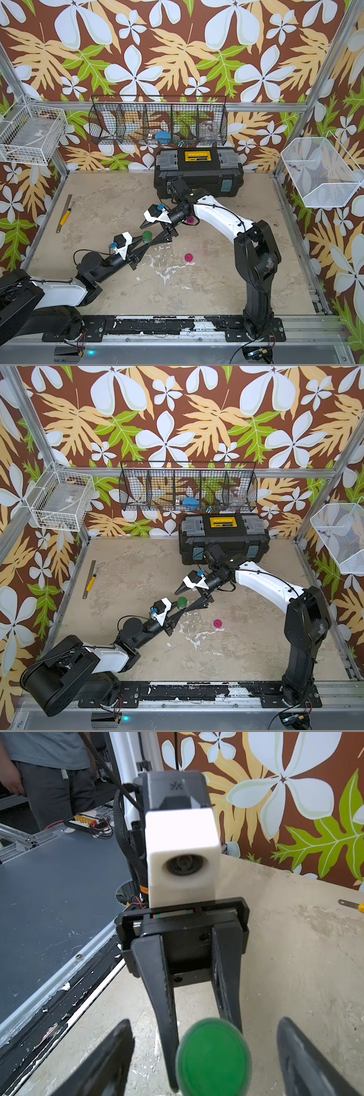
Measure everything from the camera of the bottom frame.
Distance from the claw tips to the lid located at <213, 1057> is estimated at 0.4 in.
